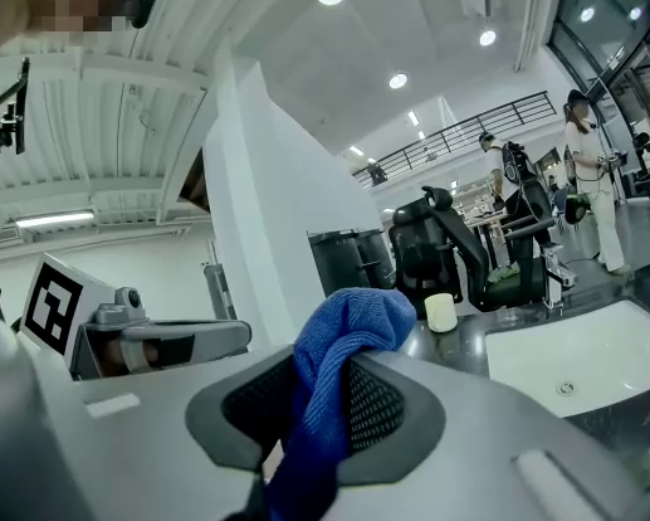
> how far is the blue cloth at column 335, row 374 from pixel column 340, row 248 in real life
1.26 metres
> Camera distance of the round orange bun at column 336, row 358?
not found
